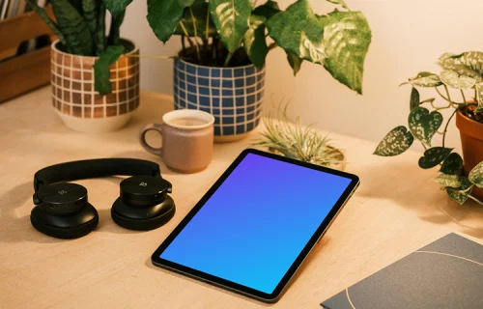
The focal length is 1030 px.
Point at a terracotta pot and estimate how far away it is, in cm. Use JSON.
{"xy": [84, 95], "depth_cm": 167.7}
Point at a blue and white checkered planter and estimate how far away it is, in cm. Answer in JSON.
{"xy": [221, 96], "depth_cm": 165.7}
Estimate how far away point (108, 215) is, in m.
1.46
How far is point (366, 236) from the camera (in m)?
1.45
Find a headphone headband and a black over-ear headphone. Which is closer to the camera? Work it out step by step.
Headphone headband: at (94, 170), depth ≈ 154.7 cm
Black over-ear headphone: at (76, 207), depth ≈ 140.0 cm
Comparison: 140.0 < 154.7
Answer: black over-ear headphone
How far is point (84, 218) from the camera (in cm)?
141.0
